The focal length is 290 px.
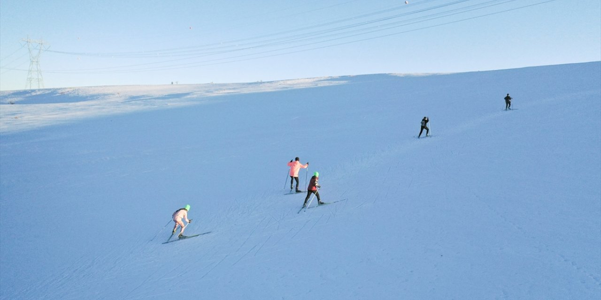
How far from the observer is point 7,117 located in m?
34.2

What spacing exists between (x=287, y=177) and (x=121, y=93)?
51408mm

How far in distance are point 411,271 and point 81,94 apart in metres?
64.8

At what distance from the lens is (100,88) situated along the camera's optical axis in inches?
2330

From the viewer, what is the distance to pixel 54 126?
29453 mm

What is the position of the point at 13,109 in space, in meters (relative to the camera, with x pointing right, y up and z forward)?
(-38.55, 5.39, 39.44)

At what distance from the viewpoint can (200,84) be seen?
6488cm

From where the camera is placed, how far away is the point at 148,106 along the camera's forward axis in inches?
1608

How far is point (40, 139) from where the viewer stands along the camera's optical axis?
2464cm

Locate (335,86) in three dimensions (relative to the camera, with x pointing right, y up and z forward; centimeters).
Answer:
(574, 1031, 4759)

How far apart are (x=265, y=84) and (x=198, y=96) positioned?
55.8ft

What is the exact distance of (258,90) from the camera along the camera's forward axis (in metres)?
50.4

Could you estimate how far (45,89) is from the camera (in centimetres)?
5738

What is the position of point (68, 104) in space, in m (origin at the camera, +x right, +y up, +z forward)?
(-34.94, 6.90, 44.28)

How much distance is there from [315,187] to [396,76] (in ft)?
163

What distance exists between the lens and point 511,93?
26.9m
